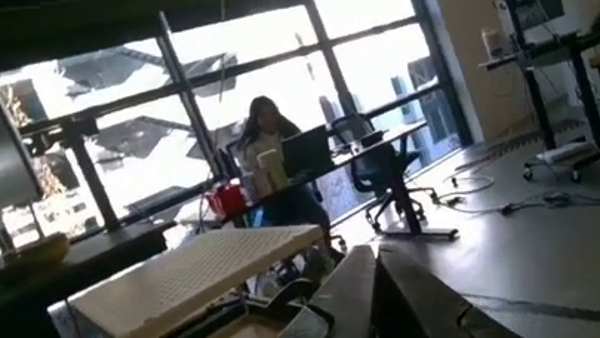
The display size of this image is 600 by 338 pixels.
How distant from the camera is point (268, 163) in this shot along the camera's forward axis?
2647 millimetres

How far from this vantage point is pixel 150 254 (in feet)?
4.035

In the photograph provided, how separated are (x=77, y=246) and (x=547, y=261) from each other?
2.153 meters

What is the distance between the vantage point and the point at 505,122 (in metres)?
4.949

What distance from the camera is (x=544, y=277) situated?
7.290 ft

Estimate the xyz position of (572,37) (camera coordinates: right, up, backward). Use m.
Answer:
(1.870, 0.901, -3.185)

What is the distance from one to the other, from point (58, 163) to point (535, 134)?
4.384 meters

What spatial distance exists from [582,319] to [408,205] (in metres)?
1.866

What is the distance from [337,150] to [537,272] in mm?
1595

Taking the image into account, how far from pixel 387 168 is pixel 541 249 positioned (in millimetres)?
1378

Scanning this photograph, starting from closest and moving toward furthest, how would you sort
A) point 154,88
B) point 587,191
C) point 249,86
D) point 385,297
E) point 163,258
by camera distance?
point 385,297 → point 163,258 → point 587,191 → point 154,88 → point 249,86

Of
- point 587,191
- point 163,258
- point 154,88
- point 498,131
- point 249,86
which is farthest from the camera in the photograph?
point 498,131

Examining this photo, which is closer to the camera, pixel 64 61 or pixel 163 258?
pixel 163 258

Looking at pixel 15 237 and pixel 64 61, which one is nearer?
pixel 15 237

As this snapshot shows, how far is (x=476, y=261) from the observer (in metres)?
2.727

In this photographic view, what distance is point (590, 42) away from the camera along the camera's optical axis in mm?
3081

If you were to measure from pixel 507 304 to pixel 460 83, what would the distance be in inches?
127.97

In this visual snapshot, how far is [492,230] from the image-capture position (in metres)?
3.074

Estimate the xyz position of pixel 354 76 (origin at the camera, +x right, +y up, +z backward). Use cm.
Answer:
(53.4, 89.0, -463.8)

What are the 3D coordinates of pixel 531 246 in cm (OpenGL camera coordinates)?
(129.7, -43.6, -260.0)

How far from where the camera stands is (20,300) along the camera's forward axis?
1.061 meters

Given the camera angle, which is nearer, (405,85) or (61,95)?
(61,95)

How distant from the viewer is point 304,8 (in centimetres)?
445.9
